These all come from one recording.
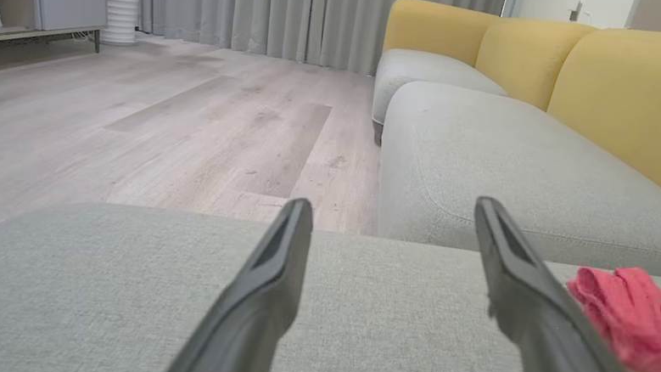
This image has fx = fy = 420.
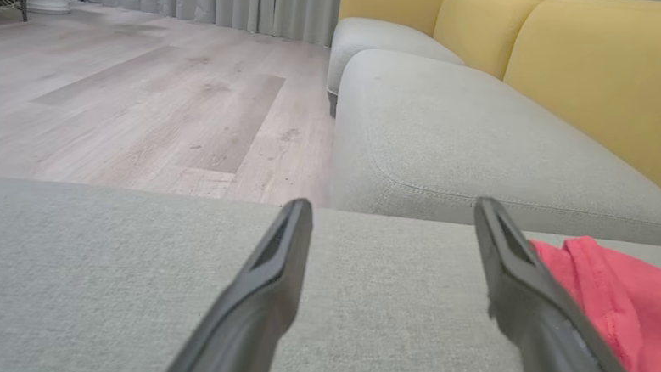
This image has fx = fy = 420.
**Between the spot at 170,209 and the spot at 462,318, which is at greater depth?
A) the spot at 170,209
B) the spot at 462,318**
A

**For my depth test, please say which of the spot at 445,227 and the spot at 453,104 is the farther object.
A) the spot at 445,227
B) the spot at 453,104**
B

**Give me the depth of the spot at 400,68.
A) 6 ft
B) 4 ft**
B

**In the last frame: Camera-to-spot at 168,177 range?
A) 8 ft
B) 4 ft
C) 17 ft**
B

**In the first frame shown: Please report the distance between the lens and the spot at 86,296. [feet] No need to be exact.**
1 ft.

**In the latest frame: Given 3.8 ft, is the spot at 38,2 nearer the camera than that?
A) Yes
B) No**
B

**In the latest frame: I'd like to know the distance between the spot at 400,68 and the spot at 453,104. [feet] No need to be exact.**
1 ft.

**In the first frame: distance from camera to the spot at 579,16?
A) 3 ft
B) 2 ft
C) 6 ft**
C

